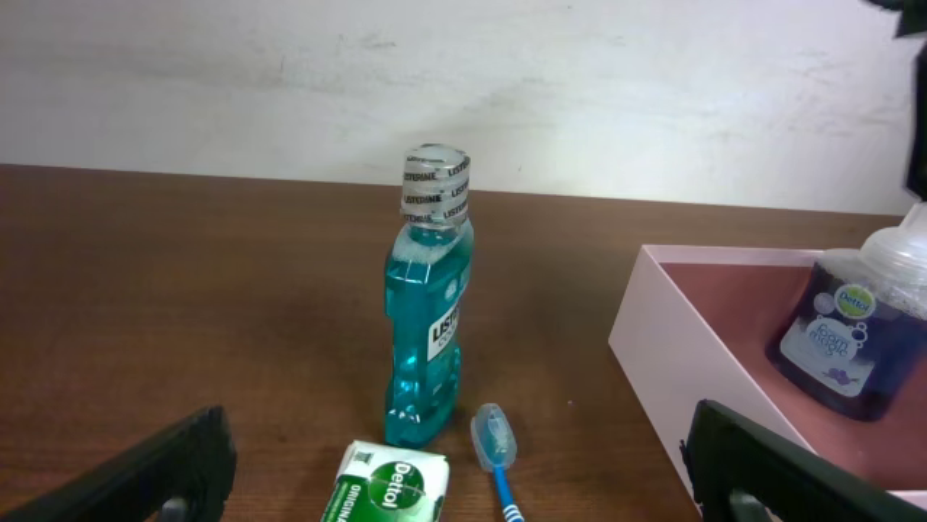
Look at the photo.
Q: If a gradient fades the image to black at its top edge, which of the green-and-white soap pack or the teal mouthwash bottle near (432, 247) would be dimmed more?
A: the teal mouthwash bottle
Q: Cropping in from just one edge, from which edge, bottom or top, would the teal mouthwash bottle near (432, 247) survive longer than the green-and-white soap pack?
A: bottom
